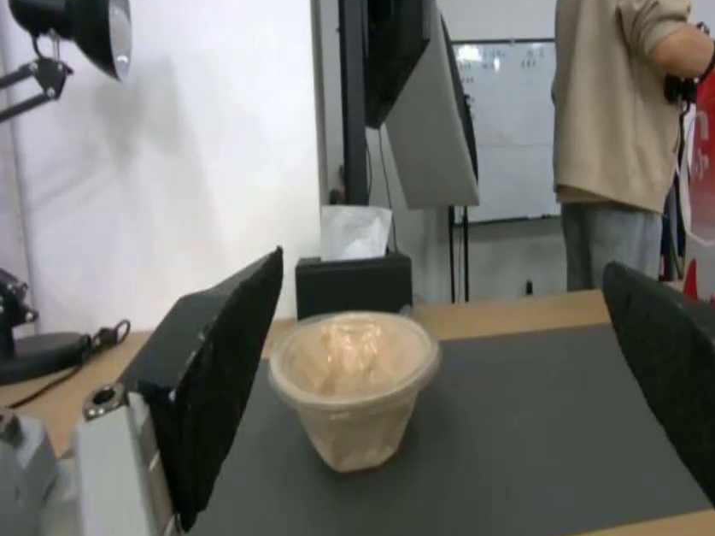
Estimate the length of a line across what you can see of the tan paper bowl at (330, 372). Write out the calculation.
Actual size ≈ 14.2 cm
Edges: (275, 345), (411, 413)
Size in pixels = √((411 − 275)² + (413 − 345)²) = 152 px
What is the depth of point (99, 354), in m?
0.677
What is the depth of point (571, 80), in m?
1.279
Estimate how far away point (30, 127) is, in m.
0.751
